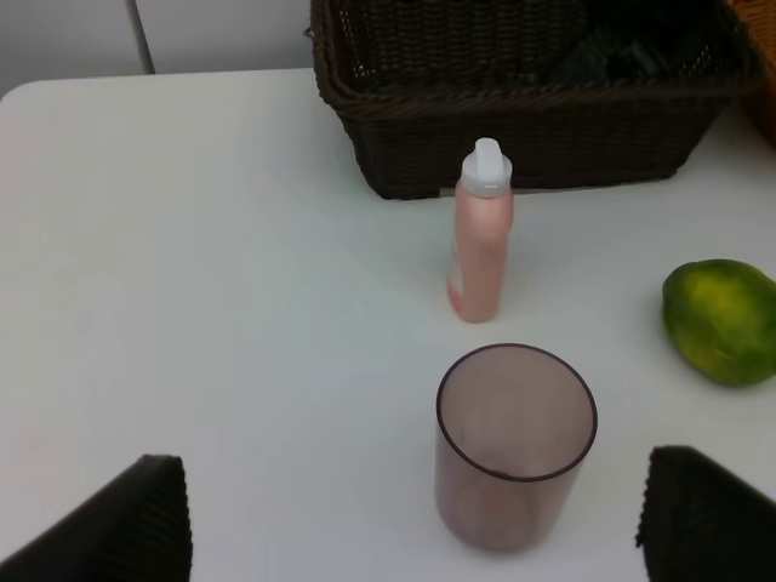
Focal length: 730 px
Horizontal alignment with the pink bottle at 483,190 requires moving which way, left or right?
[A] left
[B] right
B
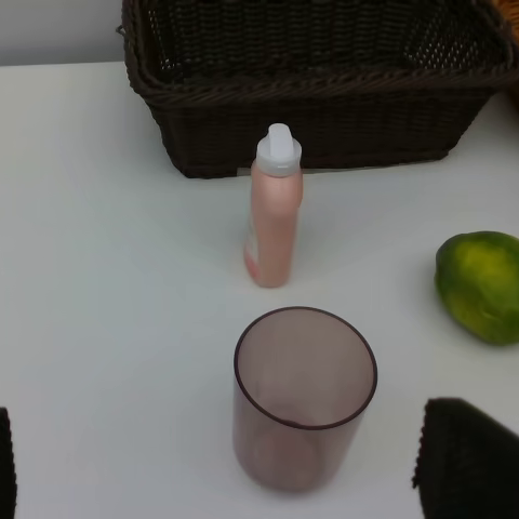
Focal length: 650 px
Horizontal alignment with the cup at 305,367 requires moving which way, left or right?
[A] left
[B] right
B
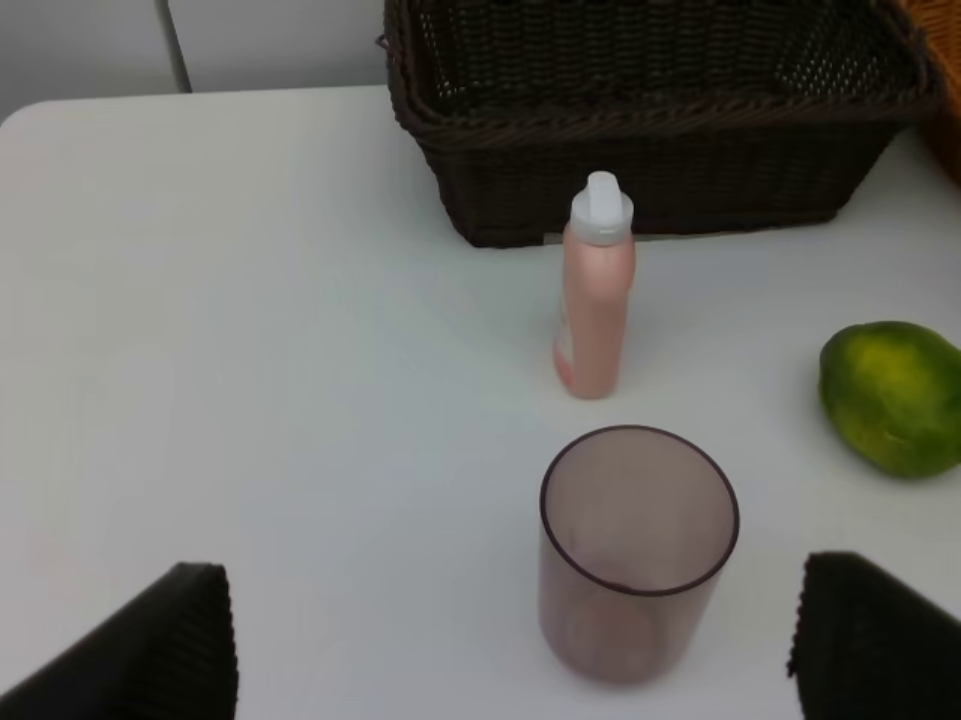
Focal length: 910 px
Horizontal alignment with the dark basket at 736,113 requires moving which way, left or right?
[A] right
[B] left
A
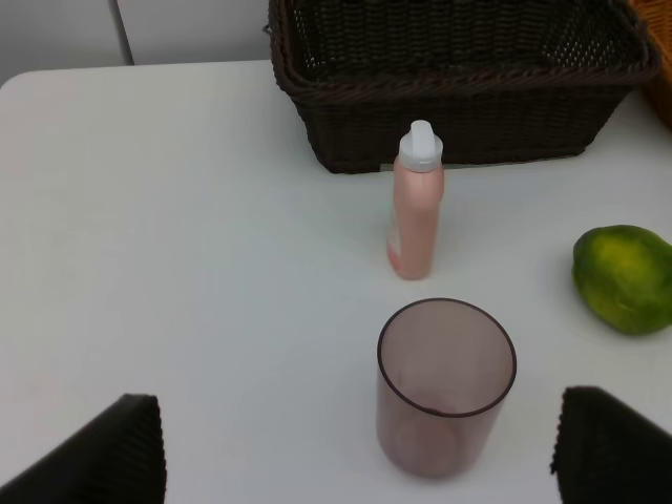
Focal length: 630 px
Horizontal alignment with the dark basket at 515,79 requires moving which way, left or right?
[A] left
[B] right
B
